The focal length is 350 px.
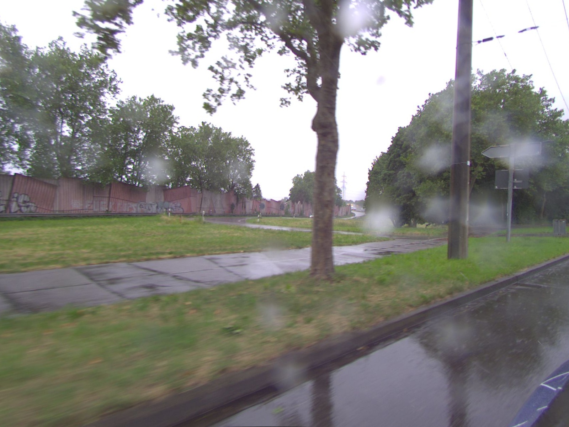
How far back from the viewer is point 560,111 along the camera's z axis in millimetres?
41874

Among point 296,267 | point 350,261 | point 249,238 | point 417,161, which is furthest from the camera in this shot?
point 417,161

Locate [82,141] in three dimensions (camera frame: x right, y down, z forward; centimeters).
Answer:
(-2207, -762, 3751)

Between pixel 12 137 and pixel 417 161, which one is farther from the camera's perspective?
pixel 417 161

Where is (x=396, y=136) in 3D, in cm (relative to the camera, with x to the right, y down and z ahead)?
(1573, -1045, 5042)

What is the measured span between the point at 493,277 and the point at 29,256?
11.7 metres

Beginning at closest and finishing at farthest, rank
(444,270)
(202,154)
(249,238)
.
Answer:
(444,270), (249,238), (202,154)

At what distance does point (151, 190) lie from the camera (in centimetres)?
5124

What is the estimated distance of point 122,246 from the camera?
12542 mm

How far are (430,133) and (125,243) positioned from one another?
3178 cm

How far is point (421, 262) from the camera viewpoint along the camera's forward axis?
363 inches

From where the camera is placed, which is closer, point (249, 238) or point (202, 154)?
point (249, 238)

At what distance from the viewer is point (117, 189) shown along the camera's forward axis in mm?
44910

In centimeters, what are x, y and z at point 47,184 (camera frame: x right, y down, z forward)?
(-2494, -288, 3601)

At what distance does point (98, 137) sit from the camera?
1522 inches

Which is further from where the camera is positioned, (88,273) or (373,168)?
(373,168)

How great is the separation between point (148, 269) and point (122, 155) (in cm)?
4237

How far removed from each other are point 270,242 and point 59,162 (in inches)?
1335

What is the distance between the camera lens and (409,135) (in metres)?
47.2

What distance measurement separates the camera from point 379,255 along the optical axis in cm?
1198

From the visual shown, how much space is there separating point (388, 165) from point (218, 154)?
98.1 ft

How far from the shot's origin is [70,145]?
38.2 m

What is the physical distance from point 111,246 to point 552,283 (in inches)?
490
